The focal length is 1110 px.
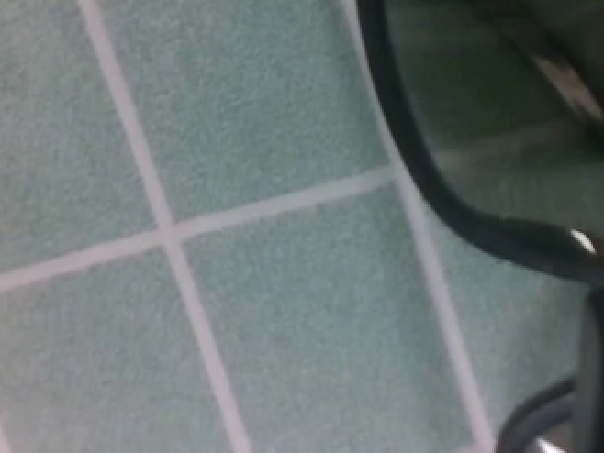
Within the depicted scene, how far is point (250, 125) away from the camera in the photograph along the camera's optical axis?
18.4 centimetres

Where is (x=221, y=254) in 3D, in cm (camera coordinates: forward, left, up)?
(19.0, 1.4, -0.5)

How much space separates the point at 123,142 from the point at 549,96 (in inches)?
2.78

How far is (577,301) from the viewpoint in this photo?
18.1 centimetres

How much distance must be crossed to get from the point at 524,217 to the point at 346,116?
3.3cm

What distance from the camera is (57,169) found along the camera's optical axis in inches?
7.54

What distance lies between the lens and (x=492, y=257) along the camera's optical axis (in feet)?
0.590

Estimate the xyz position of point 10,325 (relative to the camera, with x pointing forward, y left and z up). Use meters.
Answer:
(0.200, 0.051, -0.017)

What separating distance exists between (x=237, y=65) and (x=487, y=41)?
4.1 cm

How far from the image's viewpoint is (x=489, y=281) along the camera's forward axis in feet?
0.600

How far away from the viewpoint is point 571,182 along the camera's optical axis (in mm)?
173

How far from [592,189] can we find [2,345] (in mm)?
105

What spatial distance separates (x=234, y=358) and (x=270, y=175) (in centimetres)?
3.3

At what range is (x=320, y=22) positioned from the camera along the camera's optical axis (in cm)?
17.7

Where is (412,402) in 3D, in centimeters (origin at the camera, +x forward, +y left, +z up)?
(19.0, -1.9, -3.0)

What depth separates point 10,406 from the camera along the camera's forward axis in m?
0.204

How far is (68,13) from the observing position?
0.184 metres
